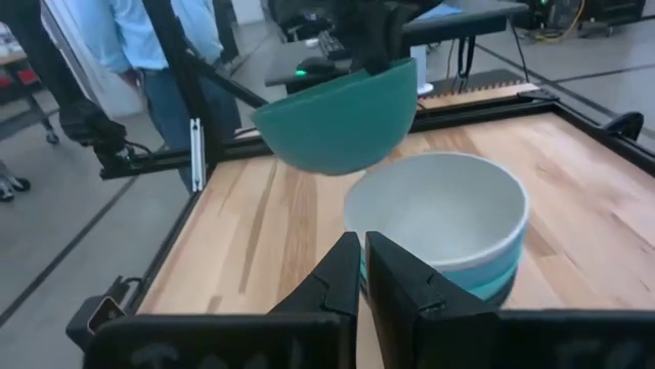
From the camera's point of view, how much farther is the spot at pixel <434, 28> than the spot at pixel <631, 214>?
A: 150 millimeters
B: 279 millimeters
C: 521 millimeters
C
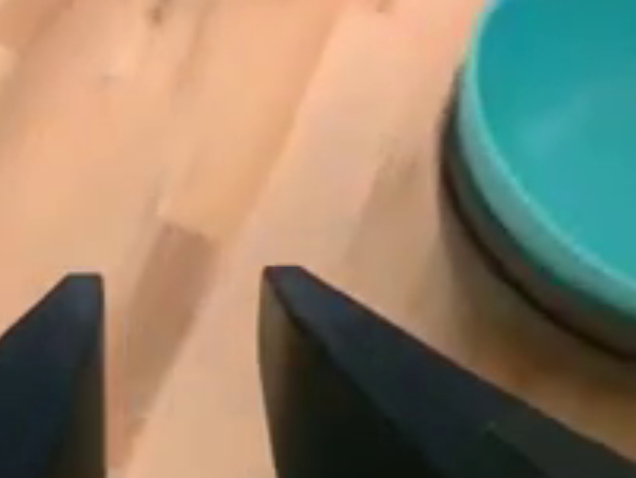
From the camera's point of view, how much farther is the spot at pixel <517, 23> than the spot at pixel <371, 470>?
A: 507 millimeters
B: 325 millimeters
B
